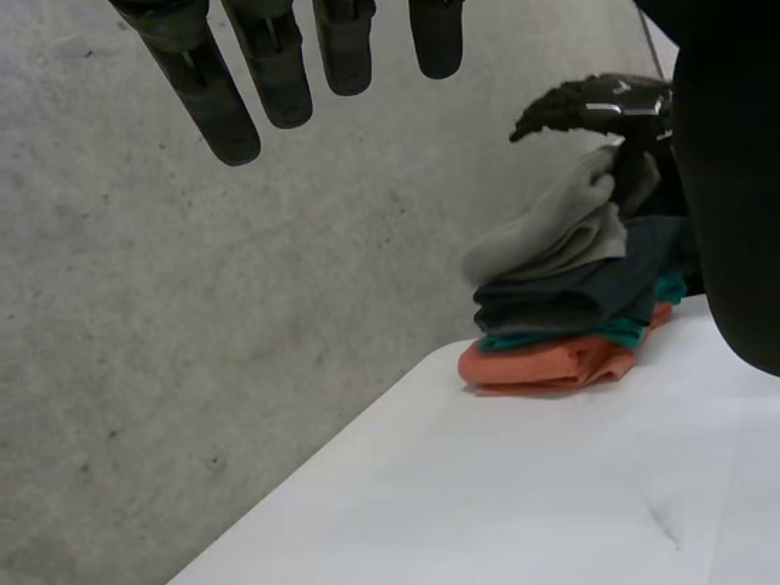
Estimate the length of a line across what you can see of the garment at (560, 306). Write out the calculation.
Real span ~ 22.3 cm
Endpoints: (497, 335), (675, 256)
Span in pixels = sqrt((675 - 497)**2 + (335 - 256)**2) = 195 px
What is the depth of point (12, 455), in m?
0.51
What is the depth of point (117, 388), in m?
0.59
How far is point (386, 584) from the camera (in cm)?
43.2
